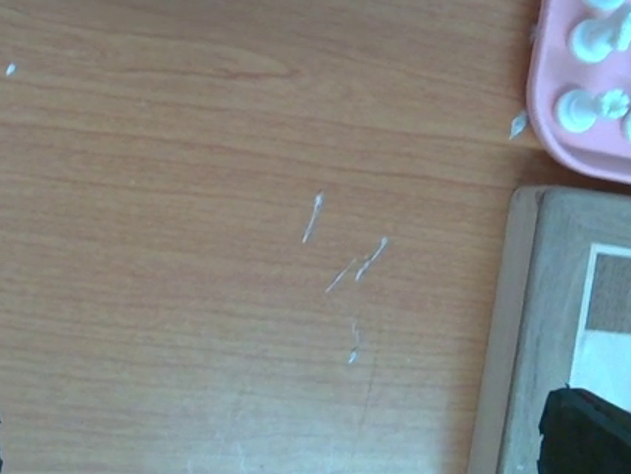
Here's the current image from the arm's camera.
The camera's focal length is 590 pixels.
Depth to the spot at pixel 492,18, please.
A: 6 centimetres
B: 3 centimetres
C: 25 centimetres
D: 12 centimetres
C
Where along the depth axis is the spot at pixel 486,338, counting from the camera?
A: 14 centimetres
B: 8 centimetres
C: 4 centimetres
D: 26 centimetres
D
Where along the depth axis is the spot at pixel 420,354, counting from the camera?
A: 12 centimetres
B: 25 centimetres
B
